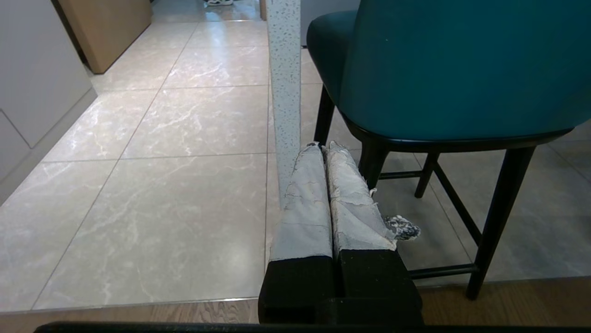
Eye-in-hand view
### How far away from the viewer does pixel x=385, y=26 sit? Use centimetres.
30.7 centimetres

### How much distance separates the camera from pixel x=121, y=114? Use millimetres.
1455 millimetres

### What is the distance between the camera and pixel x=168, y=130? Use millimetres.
1364 millimetres

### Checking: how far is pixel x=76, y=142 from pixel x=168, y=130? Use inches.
15.4 inches

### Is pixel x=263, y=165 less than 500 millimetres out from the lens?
No

